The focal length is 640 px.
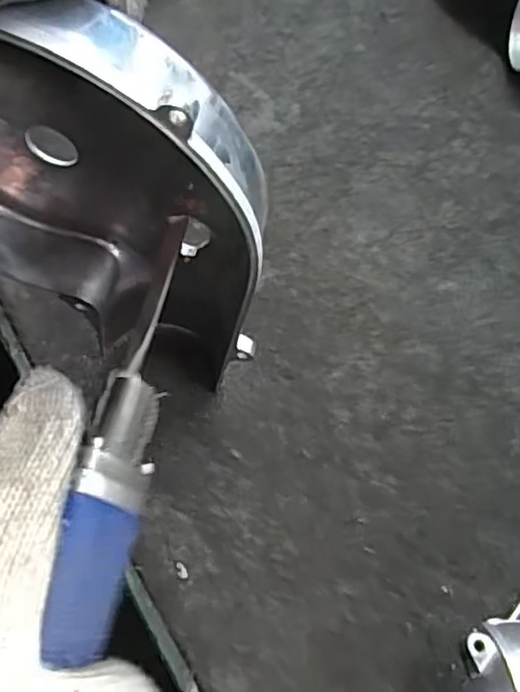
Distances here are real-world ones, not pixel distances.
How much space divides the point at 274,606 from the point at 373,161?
255mm

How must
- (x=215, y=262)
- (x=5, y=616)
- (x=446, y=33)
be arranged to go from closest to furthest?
1. (x=5, y=616)
2. (x=215, y=262)
3. (x=446, y=33)

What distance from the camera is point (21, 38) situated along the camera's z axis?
0.14 m

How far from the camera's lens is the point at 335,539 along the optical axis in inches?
11.44

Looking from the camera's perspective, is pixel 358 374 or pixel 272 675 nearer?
pixel 272 675

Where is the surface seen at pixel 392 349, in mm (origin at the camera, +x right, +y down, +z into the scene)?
(68, 0, 331)

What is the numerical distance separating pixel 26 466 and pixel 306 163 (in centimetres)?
27.5

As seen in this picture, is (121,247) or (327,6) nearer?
(121,247)

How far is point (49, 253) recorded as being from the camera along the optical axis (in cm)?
26.5

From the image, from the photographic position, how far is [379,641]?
0.900 feet

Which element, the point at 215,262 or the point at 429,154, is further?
the point at 429,154

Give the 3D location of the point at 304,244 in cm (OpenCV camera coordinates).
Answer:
(2.5, -5.9, 35.7)

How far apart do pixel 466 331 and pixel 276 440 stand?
0.12m

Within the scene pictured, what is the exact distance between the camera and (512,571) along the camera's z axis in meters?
0.29

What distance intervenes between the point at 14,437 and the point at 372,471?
0.18 metres

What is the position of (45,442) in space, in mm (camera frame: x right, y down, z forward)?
(-57, 25, 170)

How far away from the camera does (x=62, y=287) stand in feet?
0.85

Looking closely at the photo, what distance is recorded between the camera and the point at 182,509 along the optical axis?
11.47 inches

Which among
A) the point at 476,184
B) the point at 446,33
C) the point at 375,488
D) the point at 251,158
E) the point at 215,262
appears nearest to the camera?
the point at 251,158

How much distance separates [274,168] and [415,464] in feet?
0.62

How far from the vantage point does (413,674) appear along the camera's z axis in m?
0.27

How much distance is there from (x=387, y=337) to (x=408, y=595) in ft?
0.40

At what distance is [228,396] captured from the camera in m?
0.32
